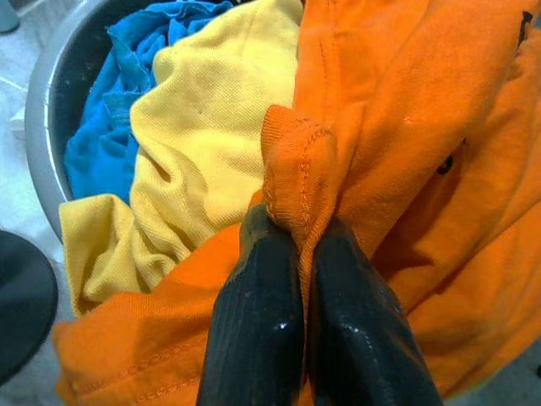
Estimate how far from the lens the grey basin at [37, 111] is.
About 20 cm.
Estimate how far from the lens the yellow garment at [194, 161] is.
About 16 cm.
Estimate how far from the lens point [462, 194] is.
About 12 cm.
